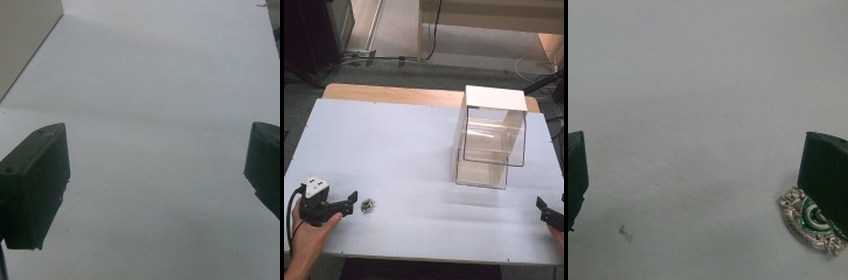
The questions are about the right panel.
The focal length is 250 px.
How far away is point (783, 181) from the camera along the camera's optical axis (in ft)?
0.48

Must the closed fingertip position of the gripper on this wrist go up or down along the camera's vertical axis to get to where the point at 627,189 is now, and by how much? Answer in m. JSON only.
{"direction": "down", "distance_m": 0.023}

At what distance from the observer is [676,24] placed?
0.671ft

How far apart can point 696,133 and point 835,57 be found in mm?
148

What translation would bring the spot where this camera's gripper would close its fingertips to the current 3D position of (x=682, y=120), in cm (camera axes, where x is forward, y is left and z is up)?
(4.0, 0.7, 1.4)

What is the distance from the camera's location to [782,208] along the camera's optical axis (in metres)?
0.14

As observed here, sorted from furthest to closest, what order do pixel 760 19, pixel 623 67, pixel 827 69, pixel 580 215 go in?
pixel 760 19 → pixel 827 69 → pixel 623 67 → pixel 580 215

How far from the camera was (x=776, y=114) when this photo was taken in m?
0.17

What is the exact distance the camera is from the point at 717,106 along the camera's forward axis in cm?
16.5

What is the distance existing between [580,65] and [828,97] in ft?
0.57

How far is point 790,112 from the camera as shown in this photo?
0.18 meters

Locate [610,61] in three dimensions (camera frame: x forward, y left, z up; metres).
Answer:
(0.165, 0.066, 0.054)

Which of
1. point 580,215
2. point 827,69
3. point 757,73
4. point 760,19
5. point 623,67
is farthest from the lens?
point 760,19

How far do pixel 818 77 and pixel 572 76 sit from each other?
0.18 meters

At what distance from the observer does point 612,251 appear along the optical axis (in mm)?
105

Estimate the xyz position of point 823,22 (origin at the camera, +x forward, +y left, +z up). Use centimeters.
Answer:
(25.5, -10.6, 11.0)

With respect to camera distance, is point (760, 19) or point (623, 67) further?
point (760, 19)

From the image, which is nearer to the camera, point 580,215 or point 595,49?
point 580,215

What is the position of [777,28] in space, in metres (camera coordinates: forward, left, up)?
(0.233, -0.059, 0.098)

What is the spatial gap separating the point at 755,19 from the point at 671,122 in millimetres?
144

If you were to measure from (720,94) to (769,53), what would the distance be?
0.07 m

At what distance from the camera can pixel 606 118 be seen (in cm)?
13.9

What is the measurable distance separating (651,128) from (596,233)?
0.06 metres

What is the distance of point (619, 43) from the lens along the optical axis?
17.6 centimetres

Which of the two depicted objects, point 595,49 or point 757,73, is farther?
point 757,73

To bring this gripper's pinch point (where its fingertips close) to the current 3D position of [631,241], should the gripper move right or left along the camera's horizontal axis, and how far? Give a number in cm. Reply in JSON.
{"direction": "left", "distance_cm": 2.6}

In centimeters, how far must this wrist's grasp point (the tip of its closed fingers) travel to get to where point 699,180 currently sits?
2.9
